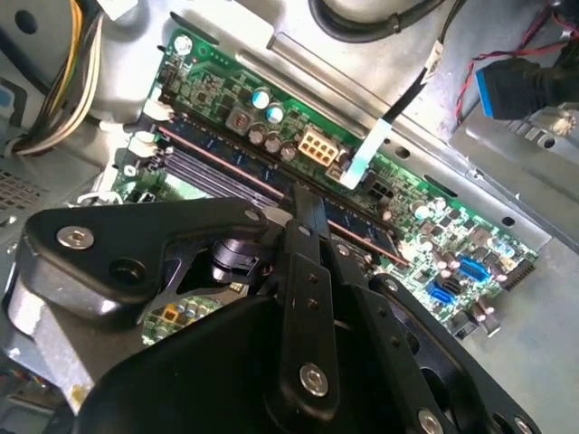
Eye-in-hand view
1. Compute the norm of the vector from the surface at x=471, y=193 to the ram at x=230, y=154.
Roughly 14.5 cm.
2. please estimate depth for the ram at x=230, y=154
Somewhere near 16.6 cm.
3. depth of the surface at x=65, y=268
Estimated at 6.3 cm.
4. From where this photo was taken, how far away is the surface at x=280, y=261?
Depth: 10.2 cm.
